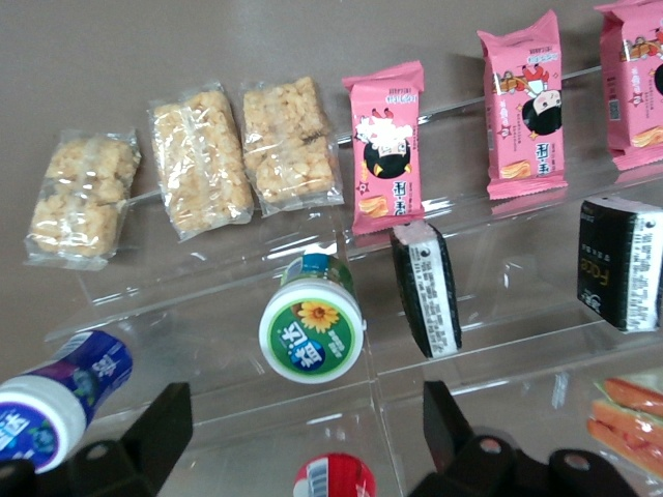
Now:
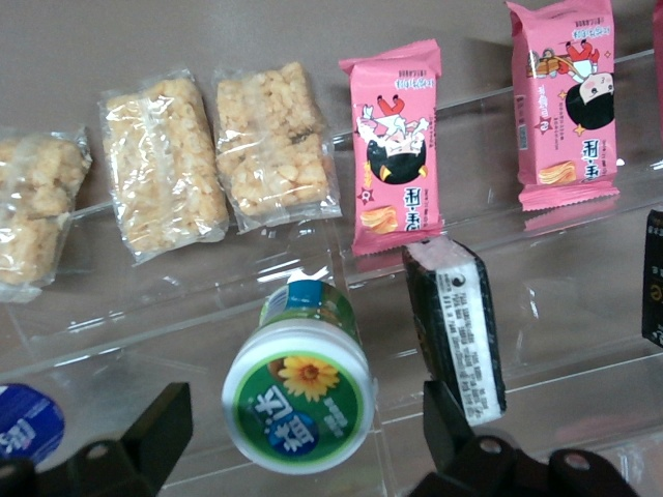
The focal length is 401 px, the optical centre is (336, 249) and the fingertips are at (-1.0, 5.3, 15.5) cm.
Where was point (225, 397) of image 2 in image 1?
[261, 330]
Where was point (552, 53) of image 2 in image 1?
[511, 74]
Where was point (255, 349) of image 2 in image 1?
[281, 298]
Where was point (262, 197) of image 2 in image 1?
[281, 188]
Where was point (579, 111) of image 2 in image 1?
[533, 120]
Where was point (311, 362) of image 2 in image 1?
[320, 306]
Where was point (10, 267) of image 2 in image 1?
[86, 243]
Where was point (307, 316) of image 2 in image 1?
[317, 276]
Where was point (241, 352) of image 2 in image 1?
[271, 301]
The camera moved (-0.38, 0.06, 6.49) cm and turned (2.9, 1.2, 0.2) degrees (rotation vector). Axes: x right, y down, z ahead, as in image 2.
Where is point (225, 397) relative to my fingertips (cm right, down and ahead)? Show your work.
In image 1: (261, 330)
Lens distortion: small
Without the rotation = (261, 330) rotated by (-2.9, -1.2, -0.2) degrees = (252, 352)
Disparity in y = 352 - 397 = -45 px
Pixels from centre = 352 - 249 = 103 px
Depth = (focal length * move down - pixels from centre * move ahead) / disparity = (401 * 0.06 - 103 * 6.49) / (-45) = (24.06 - 668.47) / (-45) = -644.41 / (-45) = 14.3 cm
Right of the camera = (x - centre x) * depth / focal length = (225 - 336) * 14.3 / 401 = -4.0 cm
Down from the camera = (y - centre y) * depth / focal length = (397 - 249) * 14.3 / 401 = 5.3 cm
Offset = (right, down, depth) - fingertips = (-4.0, 5.3, 14.3) - (-1.0, 5.3, 15.5) = (-3.0, 0.0, -1.2) cm
Would the fingertips close on that exact spot? maybe
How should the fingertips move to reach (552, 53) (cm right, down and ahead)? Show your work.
In image 1: (511, 74)
Lens distortion: small
Without the rotation = (511, 74) rotated by (-2.9, -1.2, -0.2) degrees = (497, 98)
Disparity in x = 497 - 552 = -55 px
Pixels from centre = 497 - 336 = 161 px
Depth = (focal length * move right - pixels from centre * move ahead) / disparity = (401 * (-0.38) - 161 * 6.49) / (-55) = (-152.38 - 1044.89) / (-55) = -1197.27 / (-55) = 21.8 cm
Right of the camera ~ 11.9 cm
Down from the camera ~ -10.8 cm
Offset = (right, down, depth) - fingertips = (11.9, -10.8, 21.8) - (-1.0, 5.3, 15.5) = (12.9, -16.1, 6.3) cm
Would the fingertips close on that exact spot? no
